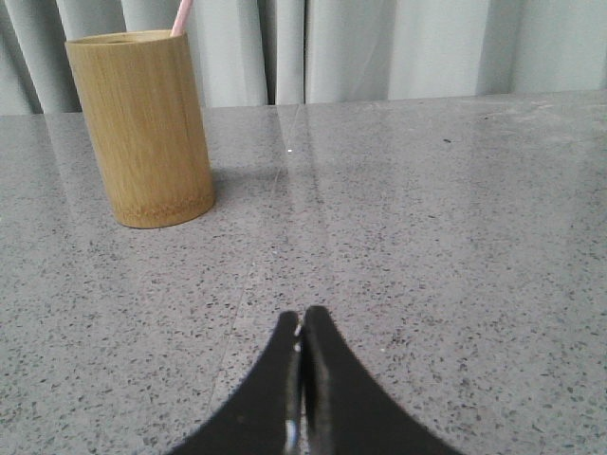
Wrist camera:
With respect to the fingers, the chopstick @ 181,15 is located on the left.
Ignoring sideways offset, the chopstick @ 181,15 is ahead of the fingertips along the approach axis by 24.2 centimeters.
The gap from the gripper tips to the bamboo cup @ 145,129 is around 23.5 centimeters.
